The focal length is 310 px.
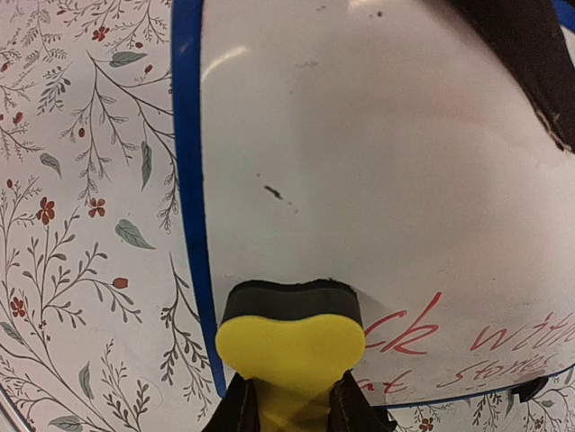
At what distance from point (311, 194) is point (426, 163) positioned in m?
0.026

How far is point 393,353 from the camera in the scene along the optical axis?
0.111 m

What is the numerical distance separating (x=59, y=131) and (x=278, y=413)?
0.241 m

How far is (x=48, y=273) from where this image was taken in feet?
0.553

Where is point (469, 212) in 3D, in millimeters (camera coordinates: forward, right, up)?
(67, 45, 1)

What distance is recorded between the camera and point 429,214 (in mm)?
68

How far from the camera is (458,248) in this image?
75mm

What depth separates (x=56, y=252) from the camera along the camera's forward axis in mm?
172

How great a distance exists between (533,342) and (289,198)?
16.2cm

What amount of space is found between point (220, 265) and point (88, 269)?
151mm

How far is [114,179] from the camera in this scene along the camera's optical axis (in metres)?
0.188

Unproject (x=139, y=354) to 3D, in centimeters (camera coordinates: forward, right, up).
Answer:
(16.9, -9.6, -8.9)

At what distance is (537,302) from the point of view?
9.5 cm

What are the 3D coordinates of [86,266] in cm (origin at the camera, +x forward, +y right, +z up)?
(17.4, -13.5, -3.4)

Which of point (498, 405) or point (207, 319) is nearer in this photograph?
point (207, 319)

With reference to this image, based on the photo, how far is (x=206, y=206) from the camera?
67mm

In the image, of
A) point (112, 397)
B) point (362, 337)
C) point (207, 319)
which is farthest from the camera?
point (112, 397)

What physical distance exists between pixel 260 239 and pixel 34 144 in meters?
0.232

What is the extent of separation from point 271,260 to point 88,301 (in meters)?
0.165

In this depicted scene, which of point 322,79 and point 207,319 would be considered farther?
point 207,319

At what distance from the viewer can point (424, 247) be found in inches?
2.94

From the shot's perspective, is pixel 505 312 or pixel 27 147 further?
pixel 27 147

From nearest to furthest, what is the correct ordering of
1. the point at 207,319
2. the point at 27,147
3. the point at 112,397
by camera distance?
1. the point at 207,319
2. the point at 112,397
3. the point at 27,147
